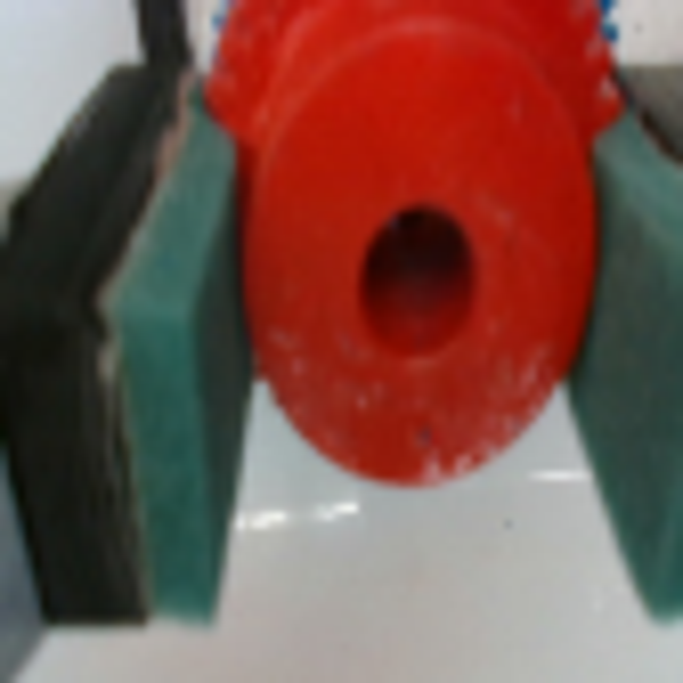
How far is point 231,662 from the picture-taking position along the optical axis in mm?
397

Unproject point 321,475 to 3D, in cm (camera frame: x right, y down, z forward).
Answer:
(-1.4, 7.7, 35.0)

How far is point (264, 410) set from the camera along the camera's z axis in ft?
1.10

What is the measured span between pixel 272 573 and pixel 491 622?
5.88 inches

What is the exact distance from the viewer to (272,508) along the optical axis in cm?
35.5

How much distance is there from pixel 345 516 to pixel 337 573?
0.04m

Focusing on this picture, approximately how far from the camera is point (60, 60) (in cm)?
31.6

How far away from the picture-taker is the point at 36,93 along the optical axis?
32.0 cm

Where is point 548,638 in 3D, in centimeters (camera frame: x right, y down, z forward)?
(14.0, 20.4, 38.9)

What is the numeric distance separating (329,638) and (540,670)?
0.15 m

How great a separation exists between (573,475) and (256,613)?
221mm

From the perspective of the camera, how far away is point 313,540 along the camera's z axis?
1.191 feet

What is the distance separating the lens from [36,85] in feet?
1.05

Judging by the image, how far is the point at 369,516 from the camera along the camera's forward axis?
0.36m

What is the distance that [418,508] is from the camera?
357 mm

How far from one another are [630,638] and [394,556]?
0.628 feet

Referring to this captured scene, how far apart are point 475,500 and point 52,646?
31.7 centimetres

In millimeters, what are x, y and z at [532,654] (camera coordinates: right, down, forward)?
(131, 218, 393)
